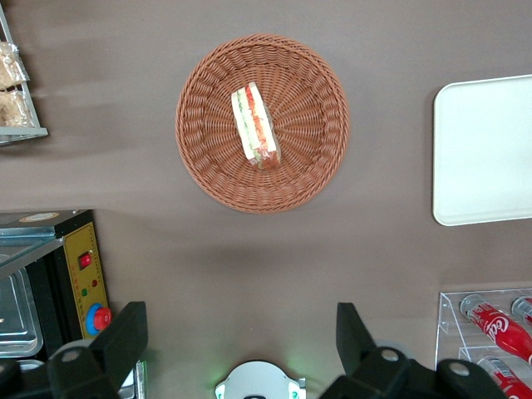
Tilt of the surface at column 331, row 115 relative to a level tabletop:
60°
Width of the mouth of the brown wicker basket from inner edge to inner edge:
274 mm
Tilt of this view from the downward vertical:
13°
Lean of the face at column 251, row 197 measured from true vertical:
39°
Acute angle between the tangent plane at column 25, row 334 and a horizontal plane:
7°
